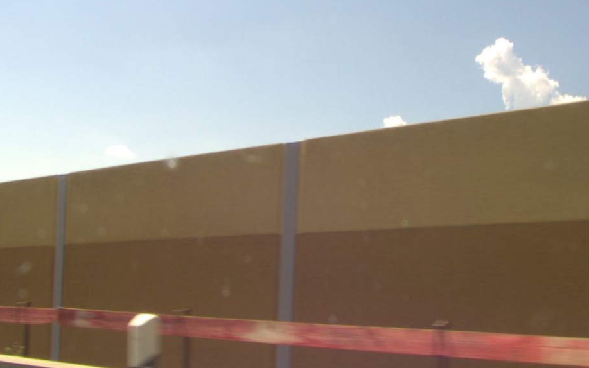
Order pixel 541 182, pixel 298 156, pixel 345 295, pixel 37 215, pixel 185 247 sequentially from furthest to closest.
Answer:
pixel 37 215, pixel 185 247, pixel 298 156, pixel 345 295, pixel 541 182

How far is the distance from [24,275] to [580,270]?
9.83 meters

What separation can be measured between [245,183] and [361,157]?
6.31 feet

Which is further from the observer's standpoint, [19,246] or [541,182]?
[19,246]

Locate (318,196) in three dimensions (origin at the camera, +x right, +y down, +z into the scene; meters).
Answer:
(0.33, 0.17, 8.61)

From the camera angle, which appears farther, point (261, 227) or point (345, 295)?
point (261, 227)

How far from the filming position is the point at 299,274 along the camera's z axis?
862cm

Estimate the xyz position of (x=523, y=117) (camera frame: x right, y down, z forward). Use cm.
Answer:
(259, -72, 719)

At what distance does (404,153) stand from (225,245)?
3.02 m

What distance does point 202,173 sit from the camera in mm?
9803

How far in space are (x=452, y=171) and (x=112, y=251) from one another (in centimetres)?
604

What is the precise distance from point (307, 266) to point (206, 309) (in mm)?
1893

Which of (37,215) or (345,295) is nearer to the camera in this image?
(345,295)

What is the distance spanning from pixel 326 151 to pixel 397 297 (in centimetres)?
213

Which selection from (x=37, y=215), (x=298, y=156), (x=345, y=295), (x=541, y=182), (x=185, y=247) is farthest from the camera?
(x=37, y=215)

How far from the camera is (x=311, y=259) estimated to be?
8.52 meters

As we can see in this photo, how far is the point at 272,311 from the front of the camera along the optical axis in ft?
28.8

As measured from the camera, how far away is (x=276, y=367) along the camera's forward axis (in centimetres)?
864

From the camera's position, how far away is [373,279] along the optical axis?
26.2 feet

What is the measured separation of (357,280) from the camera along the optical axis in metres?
8.09

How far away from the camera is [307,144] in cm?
876

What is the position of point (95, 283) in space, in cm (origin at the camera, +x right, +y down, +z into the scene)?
(-344, 166, 1086)

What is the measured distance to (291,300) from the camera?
865 cm
